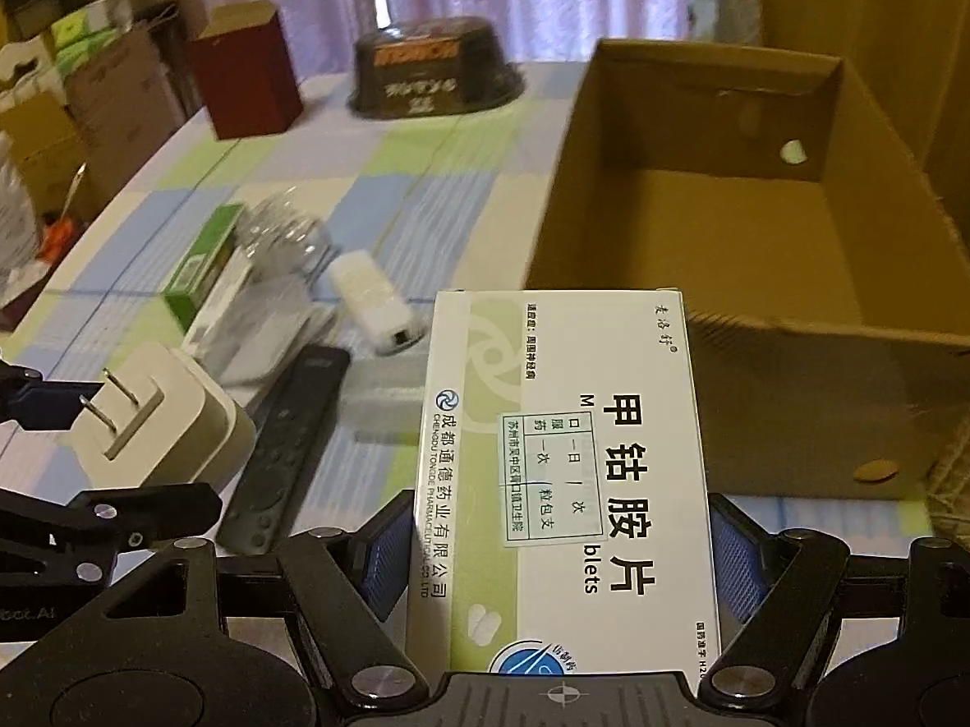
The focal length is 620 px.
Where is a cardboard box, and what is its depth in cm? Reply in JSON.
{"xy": [562, 547], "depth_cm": 12.2}
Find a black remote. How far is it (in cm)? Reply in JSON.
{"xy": [301, 402], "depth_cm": 36.0}
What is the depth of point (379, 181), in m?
0.557
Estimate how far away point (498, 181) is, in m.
0.543
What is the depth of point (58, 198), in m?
1.004
